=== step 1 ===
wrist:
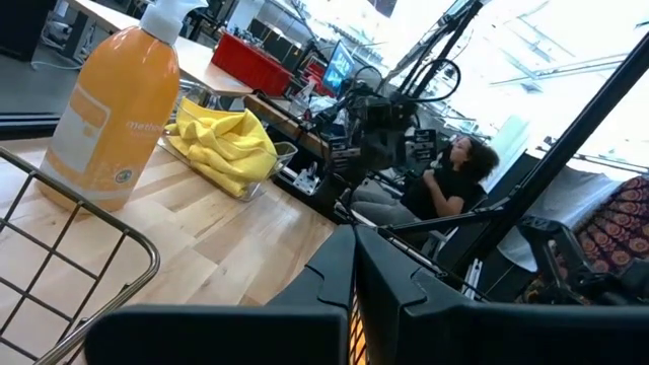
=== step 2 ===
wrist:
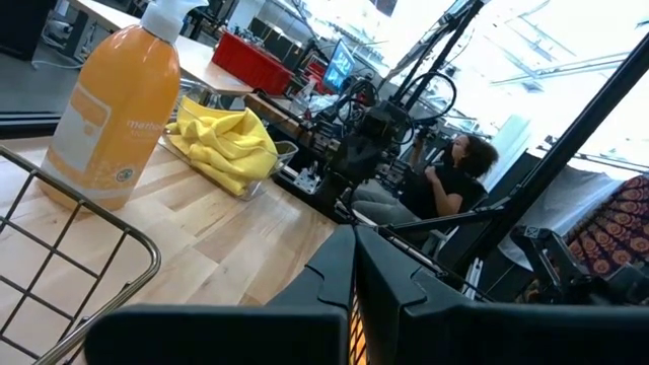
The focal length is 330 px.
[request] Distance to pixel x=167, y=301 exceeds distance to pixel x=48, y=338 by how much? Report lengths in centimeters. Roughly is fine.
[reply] 8
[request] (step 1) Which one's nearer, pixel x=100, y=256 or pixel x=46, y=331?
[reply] pixel x=46, y=331
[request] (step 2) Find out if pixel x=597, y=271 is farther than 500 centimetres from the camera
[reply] Nope.
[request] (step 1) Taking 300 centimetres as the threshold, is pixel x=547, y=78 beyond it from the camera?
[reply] Yep.
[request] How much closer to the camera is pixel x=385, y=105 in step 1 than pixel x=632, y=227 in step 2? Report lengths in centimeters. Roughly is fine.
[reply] 166
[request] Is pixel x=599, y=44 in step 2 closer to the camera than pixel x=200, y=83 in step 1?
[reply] Nope.
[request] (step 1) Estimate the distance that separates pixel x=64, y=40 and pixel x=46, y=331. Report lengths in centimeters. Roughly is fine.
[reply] 401
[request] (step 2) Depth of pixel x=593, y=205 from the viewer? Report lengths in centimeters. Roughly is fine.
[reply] 254
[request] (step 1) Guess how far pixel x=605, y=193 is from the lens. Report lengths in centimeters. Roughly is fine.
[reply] 252
